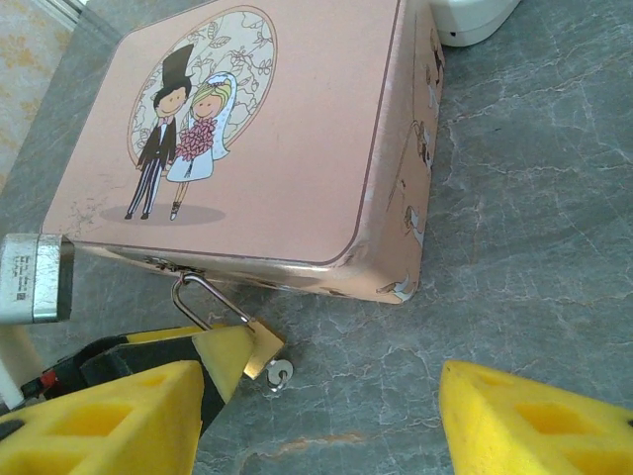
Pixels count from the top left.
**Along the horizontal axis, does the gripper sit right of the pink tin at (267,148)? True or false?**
True.

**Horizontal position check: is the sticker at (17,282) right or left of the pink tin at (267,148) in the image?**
Left.

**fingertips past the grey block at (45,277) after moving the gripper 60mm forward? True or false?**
False.

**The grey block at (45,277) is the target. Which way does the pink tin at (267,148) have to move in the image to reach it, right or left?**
Left.

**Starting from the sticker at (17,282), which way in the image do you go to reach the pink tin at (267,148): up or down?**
Up.

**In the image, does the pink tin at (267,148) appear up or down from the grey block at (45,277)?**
Up.

